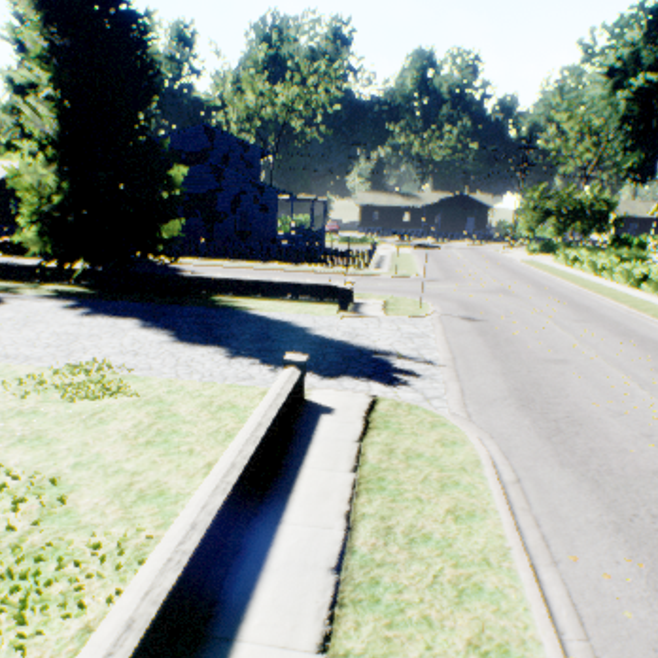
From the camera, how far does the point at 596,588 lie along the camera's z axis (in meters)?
6.55

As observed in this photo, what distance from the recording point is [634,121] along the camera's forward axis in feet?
114

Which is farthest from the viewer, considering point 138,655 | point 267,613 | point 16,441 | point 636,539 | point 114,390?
point 114,390

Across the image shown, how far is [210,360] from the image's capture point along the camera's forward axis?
1549 centimetres

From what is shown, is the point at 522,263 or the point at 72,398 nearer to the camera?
the point at 72,398

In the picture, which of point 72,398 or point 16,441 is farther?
point 72,398

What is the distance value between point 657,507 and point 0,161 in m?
64.3

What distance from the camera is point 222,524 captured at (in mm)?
6405

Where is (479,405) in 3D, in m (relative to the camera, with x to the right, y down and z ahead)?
(3.15, 1.69, 13.01)

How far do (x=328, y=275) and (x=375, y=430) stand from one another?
27.3 m

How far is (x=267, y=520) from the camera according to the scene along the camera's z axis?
7.26 m

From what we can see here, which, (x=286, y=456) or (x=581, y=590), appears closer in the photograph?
(x=581, y=590)

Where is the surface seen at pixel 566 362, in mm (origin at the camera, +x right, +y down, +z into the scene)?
(6644, 1057, 17740)

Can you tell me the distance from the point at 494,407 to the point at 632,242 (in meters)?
64.1

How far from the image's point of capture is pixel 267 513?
24.5 feet

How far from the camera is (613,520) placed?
821 cm

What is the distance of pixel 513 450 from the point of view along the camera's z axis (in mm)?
10563

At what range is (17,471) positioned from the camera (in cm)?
829

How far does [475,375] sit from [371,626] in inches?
423

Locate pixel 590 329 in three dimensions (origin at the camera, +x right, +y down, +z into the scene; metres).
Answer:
(9.55, 0.22, 23.39)

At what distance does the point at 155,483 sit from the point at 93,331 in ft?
36.0

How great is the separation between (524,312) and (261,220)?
26.4 metres

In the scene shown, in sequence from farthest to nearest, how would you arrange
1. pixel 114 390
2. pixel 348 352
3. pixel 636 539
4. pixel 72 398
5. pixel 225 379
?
pixel 348 352
pixel 225 379
pixel 114 390
pixel 72 398
pixel 636 539
